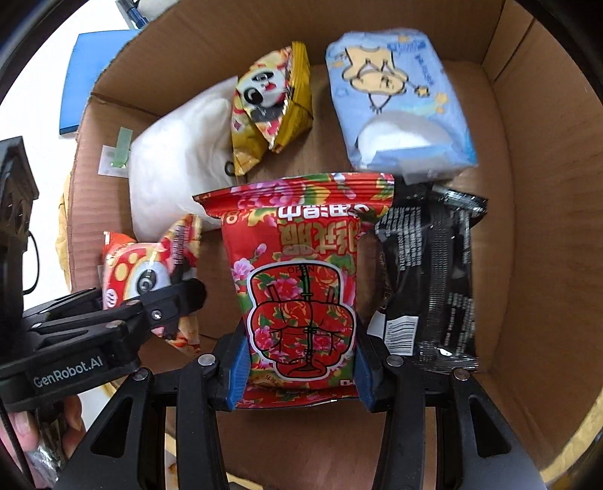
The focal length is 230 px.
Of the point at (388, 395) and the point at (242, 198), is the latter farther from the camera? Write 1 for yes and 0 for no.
1
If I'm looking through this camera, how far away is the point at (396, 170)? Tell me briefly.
Looks like 9.6 cm.
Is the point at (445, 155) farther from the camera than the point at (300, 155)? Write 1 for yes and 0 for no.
0
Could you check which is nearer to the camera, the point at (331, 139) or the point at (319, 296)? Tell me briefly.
The point at (319, 296), it seems.
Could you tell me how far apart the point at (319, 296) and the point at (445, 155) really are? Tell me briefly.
Estimated: 8.5 cm.
